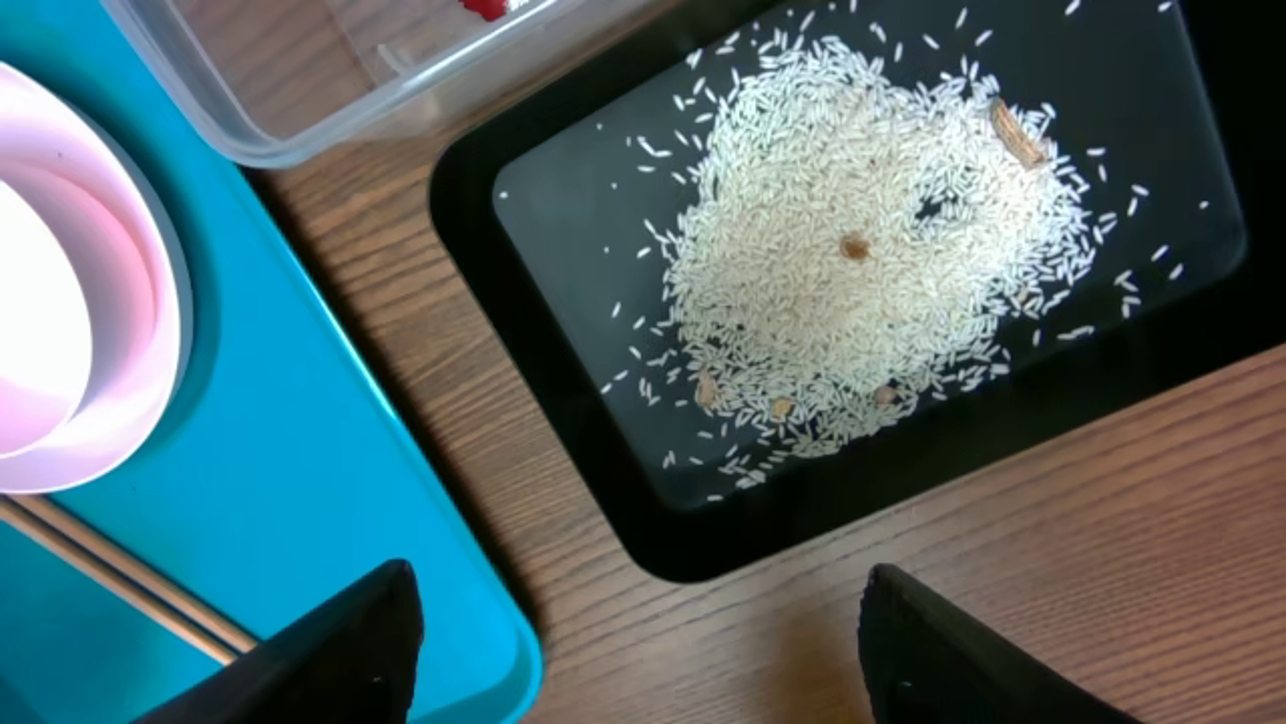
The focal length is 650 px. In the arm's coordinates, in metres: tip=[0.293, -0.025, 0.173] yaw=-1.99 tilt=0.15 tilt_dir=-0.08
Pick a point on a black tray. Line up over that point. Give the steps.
Black tray: pixel (529, 210)
Where the gripper would land: (661, 318)
Error right in the picture ≈ -0.054 m
Error up in the picture ≈ 0.044 m
Picture right, in the arm's axes = (cos(yaw), sin(yaw)) = (cos(-1.99), sin(-1.99)) = (-0.407, -0.913)
Picture up, in the arm's axes = (-sin(yaw), cos(yaw)) = (0.913, -0.407)
Move = error right * picture right + error up * picture up = -0.054 * (-0.407, -0.913) + 0.044 * (0.913, -0.407) = (0.062, 0.031) m
New position = tip + move = (0.293, -0.025) + (0.062, 0.031) = (0.355, 0.006) m
Length of the move = sqrt(0.062^2 + 0.031^2) = 0.069 m
Lined up before moving (within 0.02 m)? 0.069 >= 0.02, so no
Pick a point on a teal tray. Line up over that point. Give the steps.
Teal tray: pixel (278, 491)
Where the gripper would land: (661, 318)
Error right in the picture ≈ -0.178 m
Error up in the picture ≈ -0.086 m
Picture right, in the arm's axes = (cos(yaw), sin(yaw)) = (cos(-1.99), sin(-1.99)) = (-0.407, -0.913)
Picture up, in the arm's axes = (-sin(yaw), cos(yaw)) = (0.913, -0.407)
Move = error right * picture right + error up * picture up = -0.178 * (-0.407, -0.913) + (-0.086) * (0.913, -0.407) = (-0.006, 0.198) m
New position = tip + move = (0.293, -0.025) + (-0.006, 0.198) = (0.287, 0.173) m
Length of the move = sqrt((-0.006)^2 + 0.198^2) = 0.198 m
Lined up before moving (within 0.02 m)? 0.198 >= 0.02, so no
